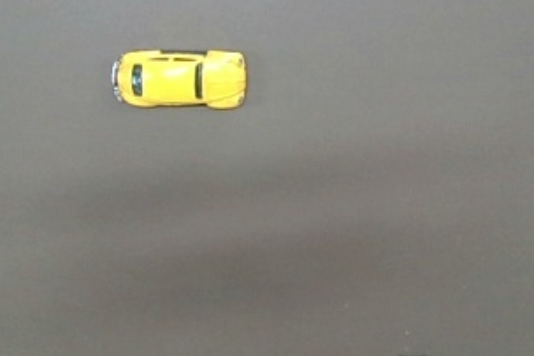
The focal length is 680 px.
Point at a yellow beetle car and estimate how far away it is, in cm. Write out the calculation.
Location: (148, 78)
Opposite edges: (111, 77), (245, 80)
Span in pixels = sqrt((245 - 111)**2 + (80 - 77)**2) = 134 px
True span ~ 11.1 cm
Distance from the camera = focal length * true span / span in pixels = 680 * 11.1 / 134 = 56.3 cm
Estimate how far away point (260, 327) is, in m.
0.612
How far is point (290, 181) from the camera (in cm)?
59.3
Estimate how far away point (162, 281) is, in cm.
60.5
